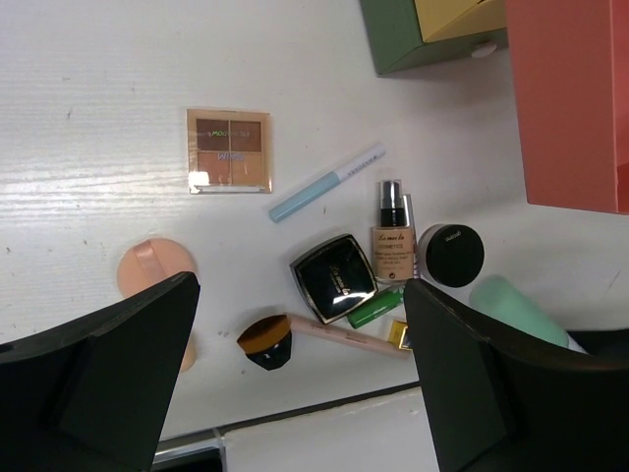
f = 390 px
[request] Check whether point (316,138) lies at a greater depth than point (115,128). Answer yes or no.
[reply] Yes.
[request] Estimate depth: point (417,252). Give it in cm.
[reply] Roughly 38.2 cm from the viewpoint.
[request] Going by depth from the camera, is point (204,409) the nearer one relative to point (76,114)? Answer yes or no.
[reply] No.
